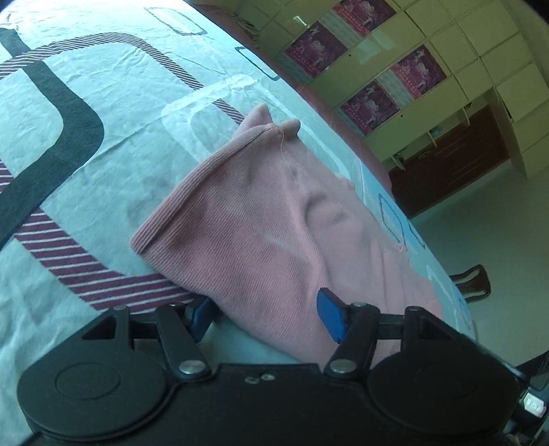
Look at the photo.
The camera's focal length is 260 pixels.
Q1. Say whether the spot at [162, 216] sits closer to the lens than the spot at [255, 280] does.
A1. Yes

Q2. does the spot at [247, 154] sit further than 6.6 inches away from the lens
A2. Yes

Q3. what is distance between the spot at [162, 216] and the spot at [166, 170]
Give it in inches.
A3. 2.3

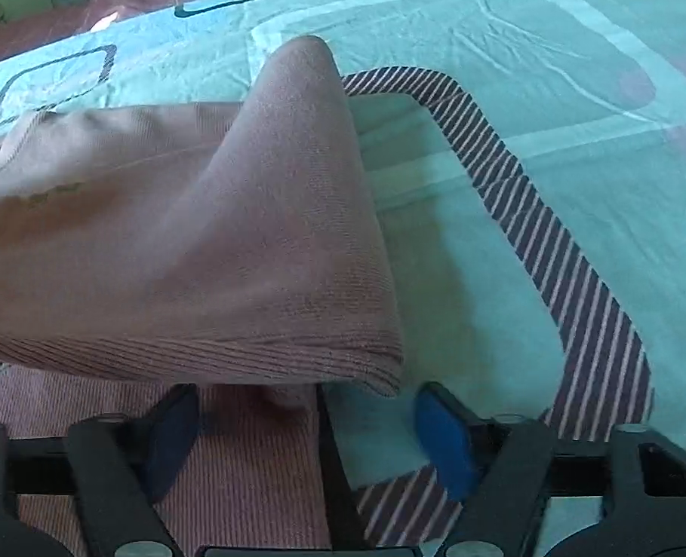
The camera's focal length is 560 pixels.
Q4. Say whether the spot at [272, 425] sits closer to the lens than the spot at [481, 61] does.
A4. Yes

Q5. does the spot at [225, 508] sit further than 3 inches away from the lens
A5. Yes

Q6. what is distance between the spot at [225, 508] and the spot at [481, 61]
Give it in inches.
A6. 11.1

